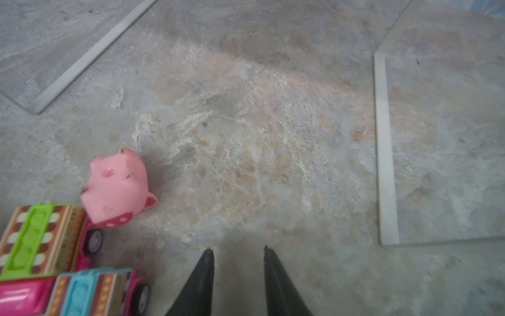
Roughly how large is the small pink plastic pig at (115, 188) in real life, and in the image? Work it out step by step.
Actual size ≈ 4.0 cm
Endpoints: (103, 157), (128, 222)
Apparent size = sqrt((128 - 103)^2 + (222 - 157)^2) = 70 px
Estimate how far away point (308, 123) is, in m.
0.160
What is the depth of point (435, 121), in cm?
17.1
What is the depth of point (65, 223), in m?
0.084
